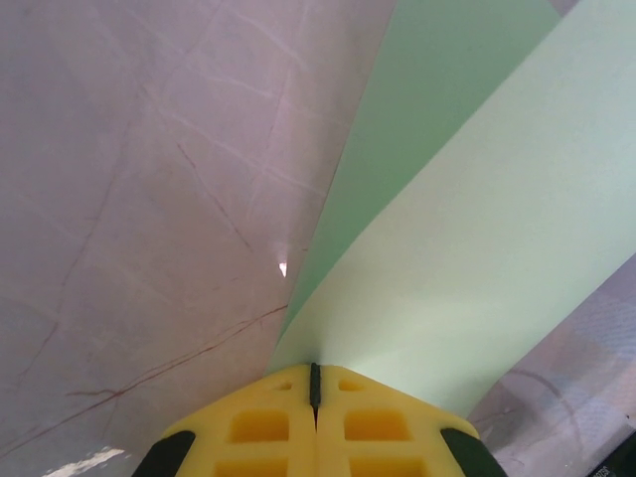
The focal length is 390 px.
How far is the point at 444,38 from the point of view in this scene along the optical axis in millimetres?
77

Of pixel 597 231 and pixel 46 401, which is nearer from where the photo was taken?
pixel 46 401

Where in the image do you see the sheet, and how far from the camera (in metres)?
(467, 248), 0.107 metres

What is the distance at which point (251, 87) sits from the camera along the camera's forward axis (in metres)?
0.061

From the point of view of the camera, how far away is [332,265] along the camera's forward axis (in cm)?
8.4

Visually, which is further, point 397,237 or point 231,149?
point 397,237

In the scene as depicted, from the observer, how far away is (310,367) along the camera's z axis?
87 millimetres

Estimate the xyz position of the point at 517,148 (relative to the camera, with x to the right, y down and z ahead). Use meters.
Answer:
(0.054, -0.024, 0.103)

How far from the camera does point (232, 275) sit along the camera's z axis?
0.072 m

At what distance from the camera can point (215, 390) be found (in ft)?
0.262

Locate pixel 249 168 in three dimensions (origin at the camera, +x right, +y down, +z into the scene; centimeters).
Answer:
(-1.1, -1.2, 6.6)

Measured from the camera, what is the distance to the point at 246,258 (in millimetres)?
72

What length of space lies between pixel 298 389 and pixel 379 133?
5.3 centimetres

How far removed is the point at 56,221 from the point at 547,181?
12.5cm

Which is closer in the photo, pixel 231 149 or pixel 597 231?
pixel 231 149

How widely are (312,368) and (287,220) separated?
3.4 cm

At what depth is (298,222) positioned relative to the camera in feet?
0.247
